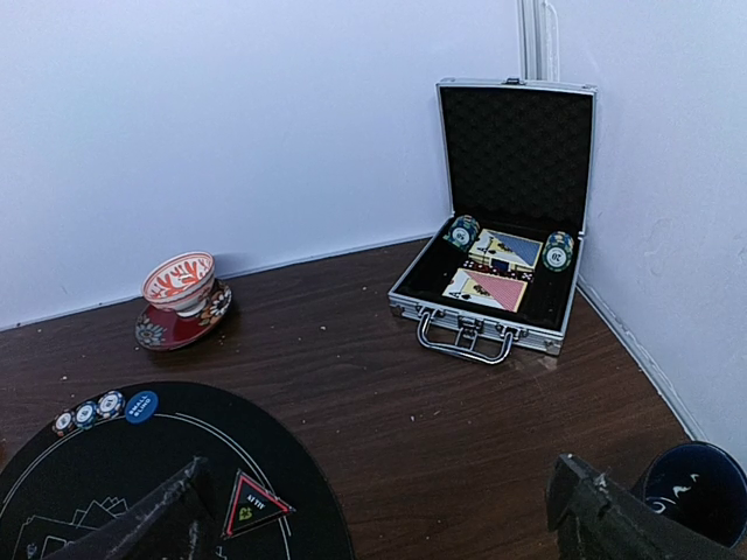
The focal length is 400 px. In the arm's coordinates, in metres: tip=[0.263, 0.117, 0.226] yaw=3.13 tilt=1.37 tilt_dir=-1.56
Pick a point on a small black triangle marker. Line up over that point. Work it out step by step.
Small black triangle marker: at (255, 506)
Spot straight below the gripper: below the image
Error right in the image ~ -0.143 m
Error up in the image ~ 0.079 m
Image right, in the arm's axes = (cos(yaw), sin(yaw)) = (cos(3.13), sin(3.13)) = (-1.000, 0.012)
Image up, in the arm's axes = (-sin(yaw), cos(yaw)) = (-0.012, -1.000)
Move = error right * image right + error up * image up = -0.143 * (-1.000, 0.012) + 0.079 * (-0.012, -1.000) = (0.142, -0.081) m
Goal = tip + move = (0.263, 0.117) + (0.142, -0.081) = (0.405, 0.036) m
Distance to move = sqrt(0.142**2 + (-0.081)**2) = 0.163 m
Already lined up (within 0.02 m)? 0.163 >= 0.02, so no
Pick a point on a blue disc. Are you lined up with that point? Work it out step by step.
Blue disc: at (141, 407)
Spot straight below the gripper: below the image
Error right in the image ~ -0.318 m
Error up in the image ~ 0.188 m
Image right, in the arm's axes = (cos(yaw), sin(yaw)) = (cos(3.13), sin(3.13)) = (-1.000, 0.012)
Image up, in the arm's axes = (-sin(yaw), cos(yaw)) = (-0.012, -1.000)
Move = error right * image right + error up * image up = -0.318 * (-1.000, 0.012) + 0.188 * (-0.012, -1.000) = (0.316, -0.192) m
Goal = tip + move = (0.263, 0.117) + (0.316, -0.192) = (0.579, -0.075) m
Distance to move = sqrt(0.316**2 + (-0.192)**2) = 0.370 m
Lined up (within 0.02 m)? 0.370 >= 0.02, so no
